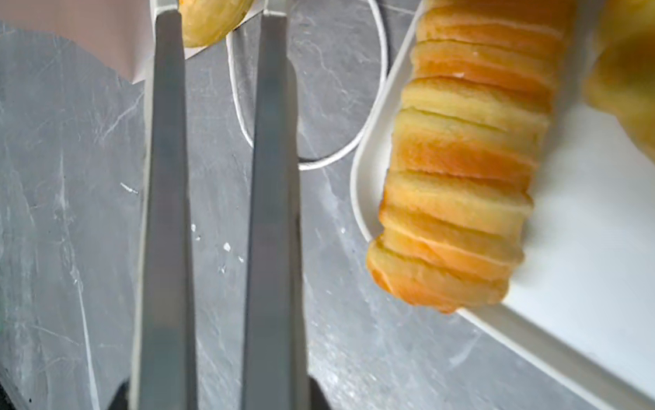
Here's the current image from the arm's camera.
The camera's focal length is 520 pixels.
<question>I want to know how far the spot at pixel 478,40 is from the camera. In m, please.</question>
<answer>about 0.198 metres</answer>
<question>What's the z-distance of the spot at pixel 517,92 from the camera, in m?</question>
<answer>about 0.198 metres</answer>
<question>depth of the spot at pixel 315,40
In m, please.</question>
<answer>about 0.271 metres</answer>
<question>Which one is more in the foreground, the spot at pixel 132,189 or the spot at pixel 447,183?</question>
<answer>the spot at pixel 447,183</answer>
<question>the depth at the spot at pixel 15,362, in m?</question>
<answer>about 0.380 metres</answer>
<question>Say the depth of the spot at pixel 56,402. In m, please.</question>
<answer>about 0.356 metres</answer>
